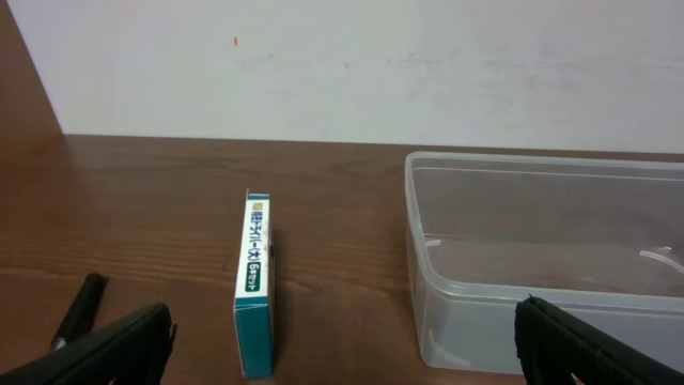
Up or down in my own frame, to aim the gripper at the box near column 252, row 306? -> down
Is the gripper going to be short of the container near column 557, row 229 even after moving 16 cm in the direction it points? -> yes
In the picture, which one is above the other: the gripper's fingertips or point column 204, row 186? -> point column 204, row 186
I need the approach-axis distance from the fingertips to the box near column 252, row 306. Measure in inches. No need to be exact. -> 4 in
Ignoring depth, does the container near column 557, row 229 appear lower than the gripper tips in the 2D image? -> no
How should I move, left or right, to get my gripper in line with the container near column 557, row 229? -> right
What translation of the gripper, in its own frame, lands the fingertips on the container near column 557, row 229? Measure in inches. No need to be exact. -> 9 in right, 5 in down, 10 in forward
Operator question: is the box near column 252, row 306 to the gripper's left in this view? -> yes
